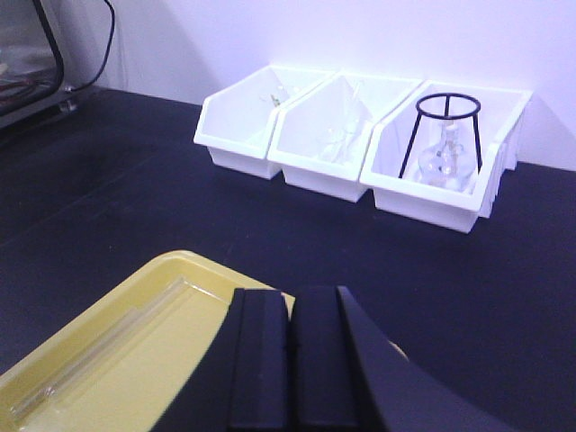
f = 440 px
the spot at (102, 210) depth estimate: 73.3 cm
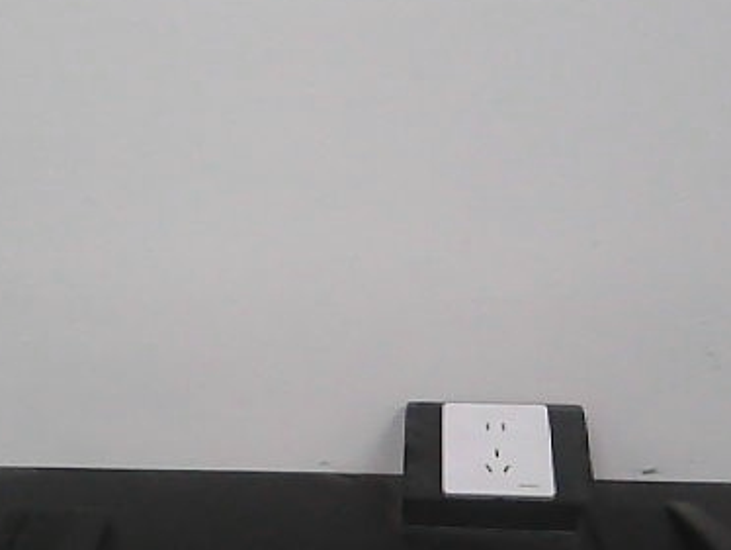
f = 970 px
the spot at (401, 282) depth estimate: 80.0 cm
